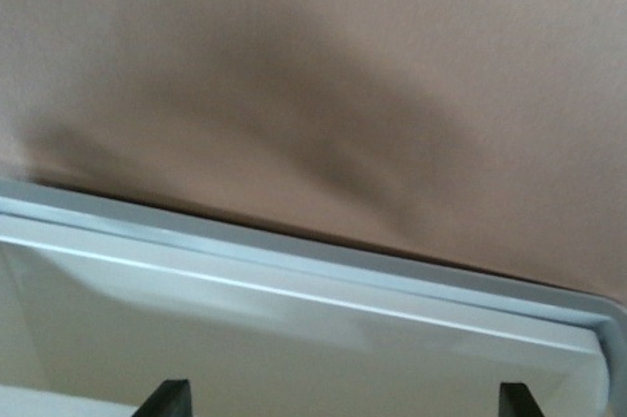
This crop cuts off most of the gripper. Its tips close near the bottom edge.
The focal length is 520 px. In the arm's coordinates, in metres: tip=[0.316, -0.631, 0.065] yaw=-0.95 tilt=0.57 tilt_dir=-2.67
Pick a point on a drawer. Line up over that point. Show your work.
Drawer: at (347, 289)
Where the gripper would land: (345, 411)
Gap right in the image ≈ -0.006 m
Gap up in the image ≈ 0.000 m
Image right, in the arm's axes = (cos(yaw), sin(yaw)) = (cos(-0.95), sin(-0.95)) = (0.582, -0.813)
Image up, in the arm's axes = (-sin(yaw), cos(yaw)) = (0.813, 0.582)
Move = gap right × image right + gap up × image up = -0.006 × (0.582, -0.813) + 0.000 × (0.813, 0.582) = (-0.003, 0.005) m
New position = tip + move = (0.316, -0.631) + (-0.003, 0.005) = (0.313, -0.626) m
Distance to move = √((-0.003)² + 0.005²) = 0.006 m
Already lined up (within 0.02 m)? 0.006 < 0.02, so yes
